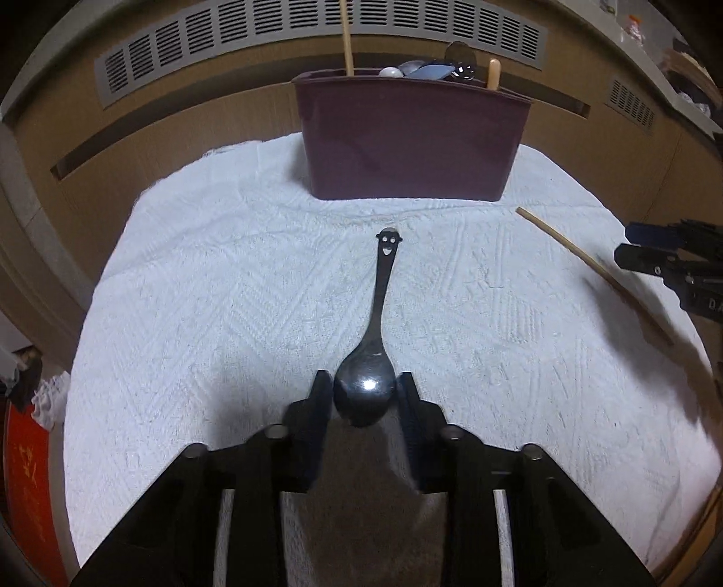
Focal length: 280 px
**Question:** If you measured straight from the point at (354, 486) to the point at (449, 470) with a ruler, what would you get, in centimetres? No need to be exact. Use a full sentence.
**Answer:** The distance separating the point at (354, 486) and the point at (449, 470) is roughly 5 cm.

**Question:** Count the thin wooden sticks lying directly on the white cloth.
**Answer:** Just one.

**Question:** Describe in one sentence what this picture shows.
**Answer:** A robot gripper is positioned around a dark metal utensil on a white cloth, with a thin stick to the right and a dark purple container of utensils behind.

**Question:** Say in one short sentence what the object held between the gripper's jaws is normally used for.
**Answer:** It is normally used for eating or stirring food.

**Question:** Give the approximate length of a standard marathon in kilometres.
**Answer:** About 42 kilometres.

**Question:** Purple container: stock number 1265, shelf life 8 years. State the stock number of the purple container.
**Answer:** 1265

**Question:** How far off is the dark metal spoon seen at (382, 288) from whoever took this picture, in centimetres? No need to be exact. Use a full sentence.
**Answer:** From the viewpoint of this photo, the dark metal spoon seen at (382, 288) is 16 cm away.

